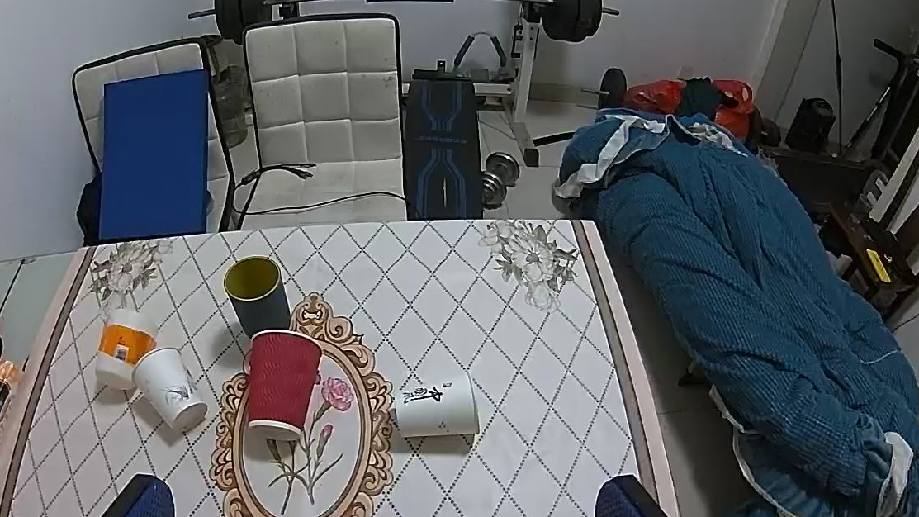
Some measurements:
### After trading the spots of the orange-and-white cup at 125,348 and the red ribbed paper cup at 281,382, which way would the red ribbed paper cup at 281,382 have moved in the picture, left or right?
Left

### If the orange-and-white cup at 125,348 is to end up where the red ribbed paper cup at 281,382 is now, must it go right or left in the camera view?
Right

